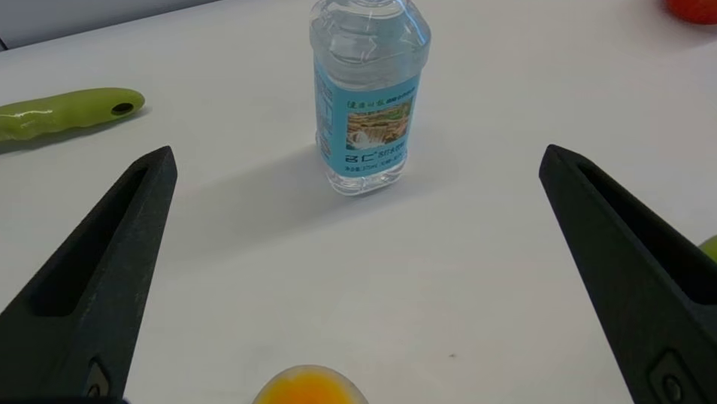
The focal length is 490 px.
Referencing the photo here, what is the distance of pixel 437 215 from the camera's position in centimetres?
34.5

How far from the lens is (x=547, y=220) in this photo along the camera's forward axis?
1.140ft

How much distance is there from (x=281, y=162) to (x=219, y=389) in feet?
0.536

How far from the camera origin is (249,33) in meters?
0.441

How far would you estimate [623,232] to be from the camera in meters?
0.093

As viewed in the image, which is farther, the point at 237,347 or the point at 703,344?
the point at 237,347

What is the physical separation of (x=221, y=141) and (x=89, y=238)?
296 millimetres

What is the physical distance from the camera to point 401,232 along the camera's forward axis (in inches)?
13.22

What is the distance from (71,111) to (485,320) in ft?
1.085

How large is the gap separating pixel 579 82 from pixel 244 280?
1.063 ft

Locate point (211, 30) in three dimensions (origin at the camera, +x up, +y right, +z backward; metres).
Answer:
(0.161, -0.139, -0.442)

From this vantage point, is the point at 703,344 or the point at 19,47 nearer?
the point at 703,344

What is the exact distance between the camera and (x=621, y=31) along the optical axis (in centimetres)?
46.3

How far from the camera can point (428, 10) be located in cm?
46.8

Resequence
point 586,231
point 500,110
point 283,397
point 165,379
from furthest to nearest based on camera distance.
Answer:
point 500,110 > point 165,379 > point 283,397 > point 586,231

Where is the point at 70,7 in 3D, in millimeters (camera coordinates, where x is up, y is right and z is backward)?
(178, -264, -419)

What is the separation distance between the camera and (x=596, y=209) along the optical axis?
0.334 feet

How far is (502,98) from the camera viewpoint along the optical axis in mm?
409

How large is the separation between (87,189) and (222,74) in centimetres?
14.6

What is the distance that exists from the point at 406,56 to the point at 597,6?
33.4 cm

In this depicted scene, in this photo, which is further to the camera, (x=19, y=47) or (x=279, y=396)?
(x=19, y=47)

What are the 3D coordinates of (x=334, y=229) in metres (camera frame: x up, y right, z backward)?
(-0.019, -0.017, -0.335)

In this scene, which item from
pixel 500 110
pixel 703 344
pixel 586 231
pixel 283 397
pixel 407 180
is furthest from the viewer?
pixel 500 110
